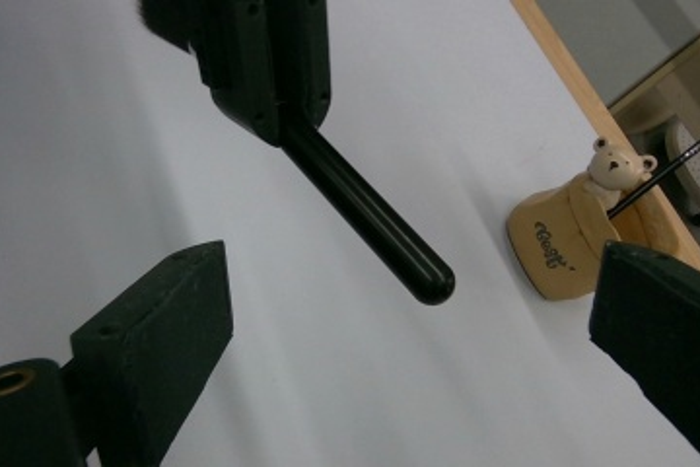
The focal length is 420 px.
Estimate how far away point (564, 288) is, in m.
0.287
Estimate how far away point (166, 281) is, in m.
0.074
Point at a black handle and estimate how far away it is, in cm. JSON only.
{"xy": [399, 248], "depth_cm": 10.9}
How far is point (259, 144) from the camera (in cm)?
26.3
